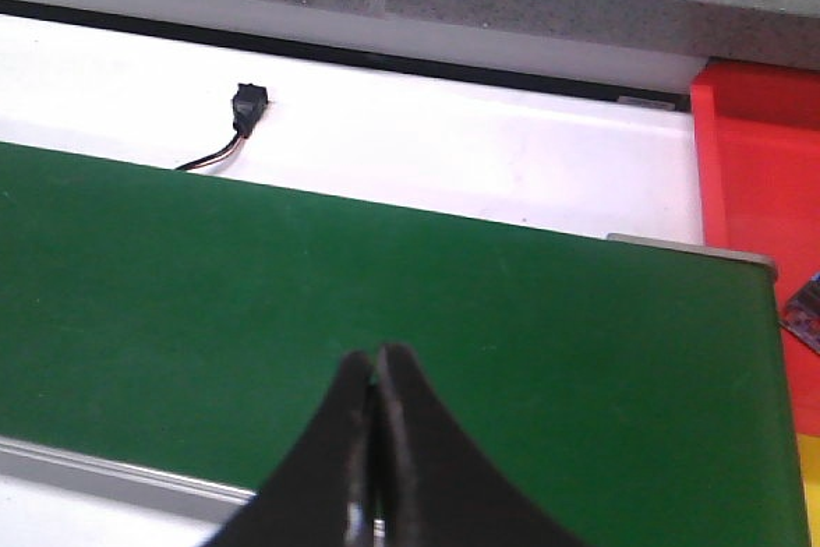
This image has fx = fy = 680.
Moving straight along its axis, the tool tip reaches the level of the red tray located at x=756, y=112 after 36.5 cm.
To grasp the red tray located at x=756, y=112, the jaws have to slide right.
